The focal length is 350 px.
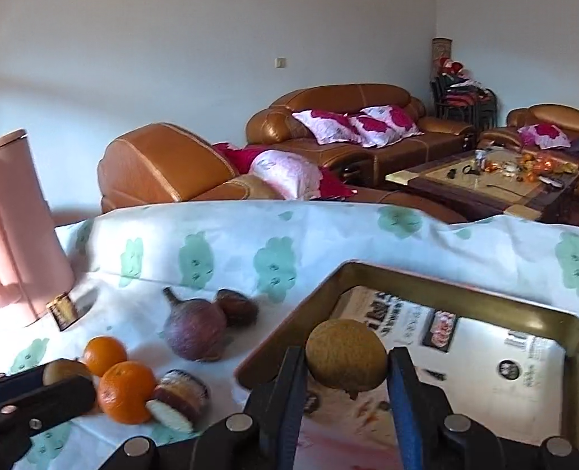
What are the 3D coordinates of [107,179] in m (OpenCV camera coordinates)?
(-1.006, -0.319, 1.686)

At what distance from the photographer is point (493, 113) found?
3.501 meters

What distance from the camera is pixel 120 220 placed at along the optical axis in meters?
0.406

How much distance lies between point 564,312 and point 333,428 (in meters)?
0.181

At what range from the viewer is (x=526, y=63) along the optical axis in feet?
9.874

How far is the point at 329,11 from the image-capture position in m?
2.781

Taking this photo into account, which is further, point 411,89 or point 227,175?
point 411,89

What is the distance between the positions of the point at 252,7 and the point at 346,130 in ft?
4.372

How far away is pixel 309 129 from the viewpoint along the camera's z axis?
95.64 inches

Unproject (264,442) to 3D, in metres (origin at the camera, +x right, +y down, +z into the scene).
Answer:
(-0.007, 0.047, 0.069)

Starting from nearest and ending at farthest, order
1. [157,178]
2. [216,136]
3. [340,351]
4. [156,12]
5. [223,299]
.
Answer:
[340,351] < [223,299] < [157,178] < [156,12] < [216,136]

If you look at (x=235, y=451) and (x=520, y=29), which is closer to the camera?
(x=235, y=451)

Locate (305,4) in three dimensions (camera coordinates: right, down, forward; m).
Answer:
(0.056, -2.094, 2.615)

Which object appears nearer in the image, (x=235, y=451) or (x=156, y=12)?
(x=235, y=451)

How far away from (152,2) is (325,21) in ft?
5.353

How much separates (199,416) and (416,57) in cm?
450.4

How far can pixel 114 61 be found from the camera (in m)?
1.887

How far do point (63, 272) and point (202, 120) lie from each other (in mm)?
2299

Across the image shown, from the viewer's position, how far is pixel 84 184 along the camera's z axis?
202.8cm

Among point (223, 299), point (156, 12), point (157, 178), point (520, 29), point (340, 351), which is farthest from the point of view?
point (520, 29)

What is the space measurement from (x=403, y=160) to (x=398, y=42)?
6.632 feet

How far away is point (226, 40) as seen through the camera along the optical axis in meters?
2.334

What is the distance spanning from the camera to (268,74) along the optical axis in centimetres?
265.8
